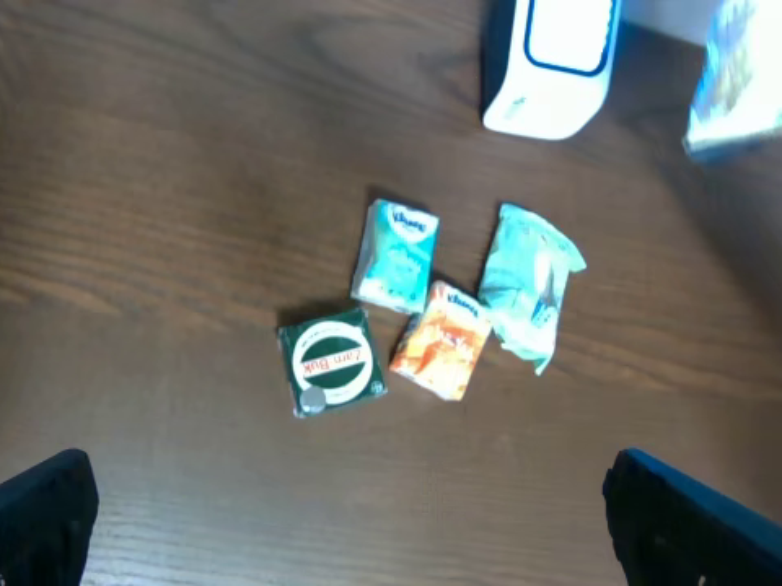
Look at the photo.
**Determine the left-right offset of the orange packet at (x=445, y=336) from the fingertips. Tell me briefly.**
0.070 m right.

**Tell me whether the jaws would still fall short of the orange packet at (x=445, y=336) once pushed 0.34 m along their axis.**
no

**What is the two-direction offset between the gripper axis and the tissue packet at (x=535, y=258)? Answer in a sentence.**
Go 0.143 m right and 0.080 m down.

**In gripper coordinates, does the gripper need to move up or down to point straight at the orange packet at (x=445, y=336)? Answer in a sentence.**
Move the gripper down.

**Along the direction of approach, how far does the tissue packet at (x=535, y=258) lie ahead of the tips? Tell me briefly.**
Roughly 0.302 m ahead of the tips.

